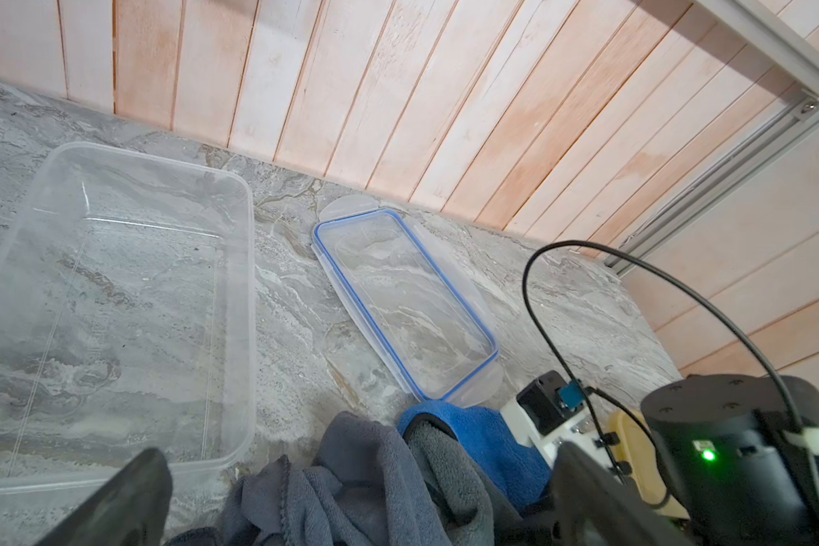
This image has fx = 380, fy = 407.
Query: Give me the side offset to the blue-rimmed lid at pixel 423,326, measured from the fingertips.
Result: 70 millimeters to the right
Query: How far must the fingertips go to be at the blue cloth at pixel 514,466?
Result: 304 millimeters
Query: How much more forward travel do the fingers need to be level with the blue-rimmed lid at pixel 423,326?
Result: 290 millimeters
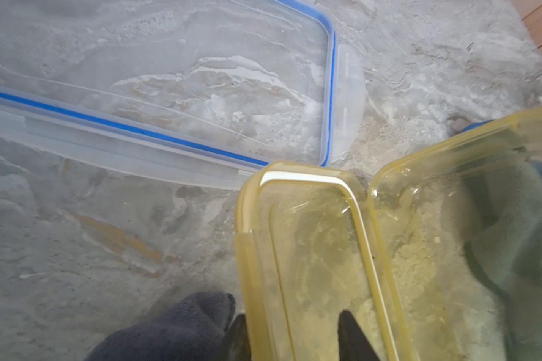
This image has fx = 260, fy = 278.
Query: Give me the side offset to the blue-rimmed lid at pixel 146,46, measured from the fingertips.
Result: 98 millimeters to the left
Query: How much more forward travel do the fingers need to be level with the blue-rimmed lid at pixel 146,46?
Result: 125 millimeters
